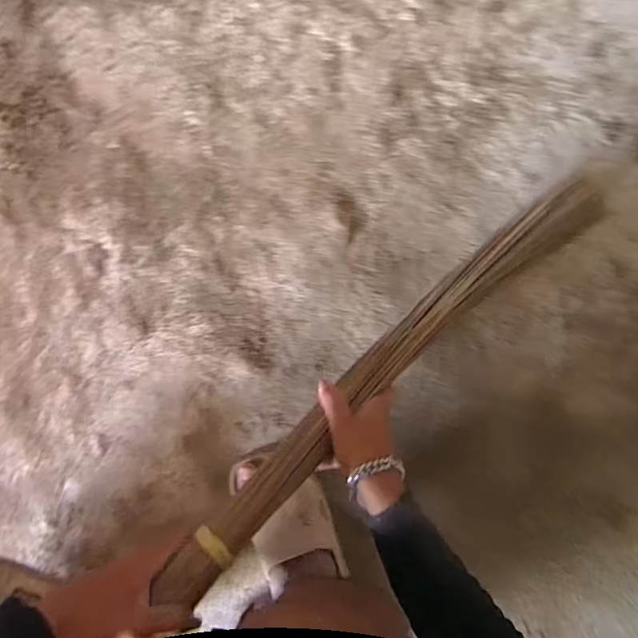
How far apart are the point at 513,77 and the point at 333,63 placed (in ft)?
0.748

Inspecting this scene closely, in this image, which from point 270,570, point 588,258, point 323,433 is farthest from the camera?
point 588,258

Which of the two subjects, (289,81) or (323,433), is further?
(289,81)

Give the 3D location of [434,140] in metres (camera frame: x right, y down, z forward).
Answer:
(0.144, -0.222, 0.567)

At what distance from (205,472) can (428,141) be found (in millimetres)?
503

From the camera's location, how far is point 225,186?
54.8cm

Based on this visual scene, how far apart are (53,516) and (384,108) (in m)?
0.653

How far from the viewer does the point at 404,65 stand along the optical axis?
0.562 m

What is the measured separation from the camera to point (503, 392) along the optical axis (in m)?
0.622

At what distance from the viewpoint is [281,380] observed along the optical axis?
578 millimetres

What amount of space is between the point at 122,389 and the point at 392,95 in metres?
0.494

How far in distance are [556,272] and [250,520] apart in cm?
48.0

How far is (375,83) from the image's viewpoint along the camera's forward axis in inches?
22.04

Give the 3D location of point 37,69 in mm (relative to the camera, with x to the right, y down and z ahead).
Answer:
(-320, -283, 517)

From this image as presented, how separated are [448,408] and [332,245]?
0.266 m

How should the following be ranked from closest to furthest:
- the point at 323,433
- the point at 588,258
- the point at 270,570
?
1. the point at 323,433
2. the point at 270,570
3. the point at 588,258

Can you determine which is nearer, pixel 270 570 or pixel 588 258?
pixel 270 570

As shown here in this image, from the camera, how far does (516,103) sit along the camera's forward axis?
0.574m

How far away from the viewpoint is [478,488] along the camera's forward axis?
0.628 m

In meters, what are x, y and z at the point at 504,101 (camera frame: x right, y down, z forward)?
(0.233, -0.275, 0.574)

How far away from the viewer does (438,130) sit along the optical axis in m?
0.567

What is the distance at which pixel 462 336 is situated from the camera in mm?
583
